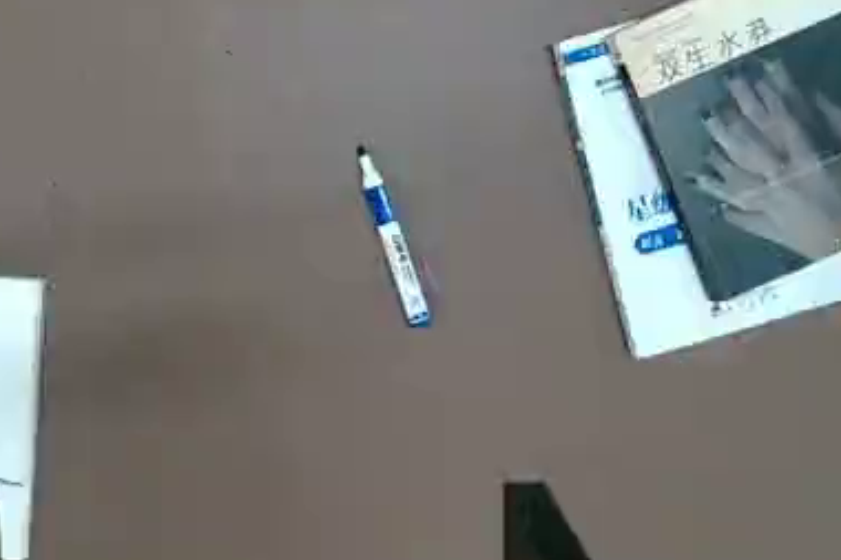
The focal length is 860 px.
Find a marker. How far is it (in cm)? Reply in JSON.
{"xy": [395, 242], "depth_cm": 61.4}
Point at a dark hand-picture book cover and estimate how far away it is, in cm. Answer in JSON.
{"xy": [758, 80], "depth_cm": 59.4}
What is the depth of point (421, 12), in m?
0.611
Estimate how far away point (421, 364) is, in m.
0.630
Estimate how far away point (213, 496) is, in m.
0.633
